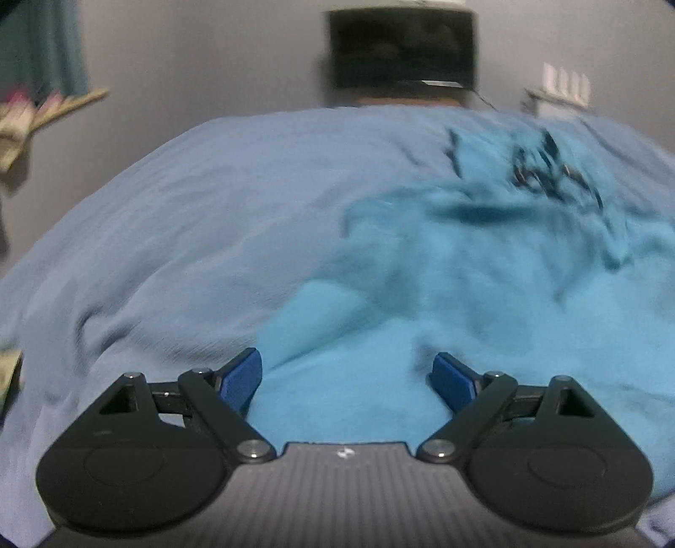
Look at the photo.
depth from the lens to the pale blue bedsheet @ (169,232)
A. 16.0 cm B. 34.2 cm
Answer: B
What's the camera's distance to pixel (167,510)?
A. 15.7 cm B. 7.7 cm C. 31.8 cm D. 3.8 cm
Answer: D
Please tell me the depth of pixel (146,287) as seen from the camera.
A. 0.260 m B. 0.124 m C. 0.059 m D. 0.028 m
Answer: A
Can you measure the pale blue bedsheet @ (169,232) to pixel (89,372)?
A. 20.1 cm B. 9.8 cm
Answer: A
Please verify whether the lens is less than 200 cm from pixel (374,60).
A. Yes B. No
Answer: A
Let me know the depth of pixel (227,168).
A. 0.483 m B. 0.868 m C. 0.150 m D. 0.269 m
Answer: A
